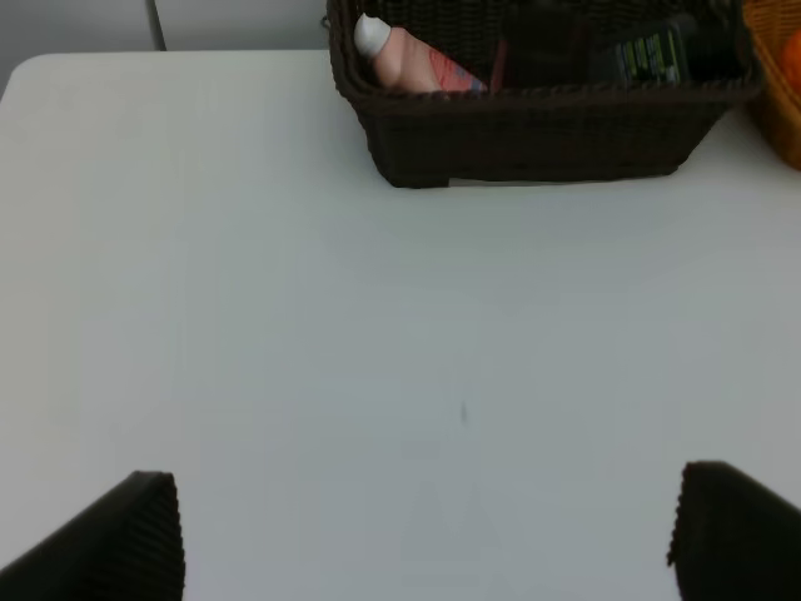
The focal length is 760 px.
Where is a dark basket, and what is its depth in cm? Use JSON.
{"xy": [593, 132], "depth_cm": 53.2}
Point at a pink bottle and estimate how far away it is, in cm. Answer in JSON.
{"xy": [407, 65], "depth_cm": 55.4}
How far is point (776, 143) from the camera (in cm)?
60.9
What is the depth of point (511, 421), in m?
0.46
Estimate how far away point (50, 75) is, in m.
0.64
